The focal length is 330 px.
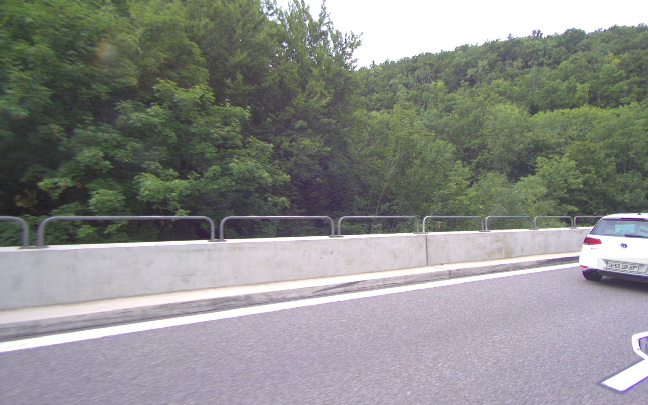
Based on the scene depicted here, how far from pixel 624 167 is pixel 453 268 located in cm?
6941

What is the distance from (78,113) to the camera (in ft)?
24.0

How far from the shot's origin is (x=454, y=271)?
733cm

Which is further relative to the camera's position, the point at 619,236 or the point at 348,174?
the point at 348,174

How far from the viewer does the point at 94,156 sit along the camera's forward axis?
678cm

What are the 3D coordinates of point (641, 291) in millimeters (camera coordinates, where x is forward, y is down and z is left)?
(5167, 1296, -4905)

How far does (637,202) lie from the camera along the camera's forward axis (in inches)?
1721

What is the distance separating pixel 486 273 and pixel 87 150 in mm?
8688

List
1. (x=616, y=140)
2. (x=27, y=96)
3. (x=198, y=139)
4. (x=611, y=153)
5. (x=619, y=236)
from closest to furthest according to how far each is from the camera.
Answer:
(x=619, y=236)
(x=27, y=96)
(x=198, y=139)
(x=616, y=140)
(x=611, y=153)

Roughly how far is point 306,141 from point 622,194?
5024 cm

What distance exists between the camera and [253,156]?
371 inches

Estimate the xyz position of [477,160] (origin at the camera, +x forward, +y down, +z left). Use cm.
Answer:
(6486, -836, -2947)

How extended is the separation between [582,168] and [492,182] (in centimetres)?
3790

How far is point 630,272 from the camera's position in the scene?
5.23 m

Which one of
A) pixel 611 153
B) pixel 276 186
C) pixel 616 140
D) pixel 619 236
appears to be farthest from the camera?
pixel 611 153

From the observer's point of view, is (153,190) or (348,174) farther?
(348,174)

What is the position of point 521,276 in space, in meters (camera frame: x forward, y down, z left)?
(7.09, 1.47, -4.16)

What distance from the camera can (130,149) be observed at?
730cm

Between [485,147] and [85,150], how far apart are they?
66.0m

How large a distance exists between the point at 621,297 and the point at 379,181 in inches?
409

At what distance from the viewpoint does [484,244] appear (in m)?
8.89

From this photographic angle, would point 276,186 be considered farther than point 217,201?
Yes

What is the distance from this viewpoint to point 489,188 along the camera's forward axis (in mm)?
15258
